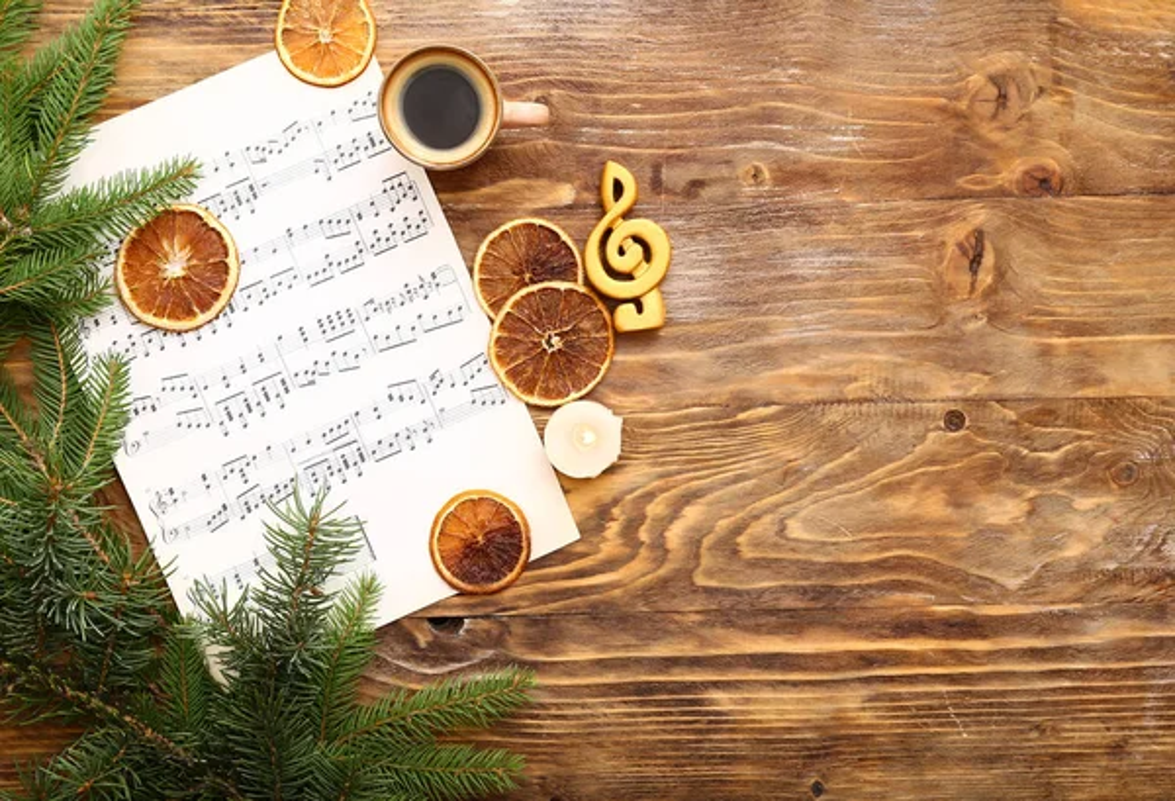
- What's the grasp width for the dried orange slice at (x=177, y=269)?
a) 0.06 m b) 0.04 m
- a
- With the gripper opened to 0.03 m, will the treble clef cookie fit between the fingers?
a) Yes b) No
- b
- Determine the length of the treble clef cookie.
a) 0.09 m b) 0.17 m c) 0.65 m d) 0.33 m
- a
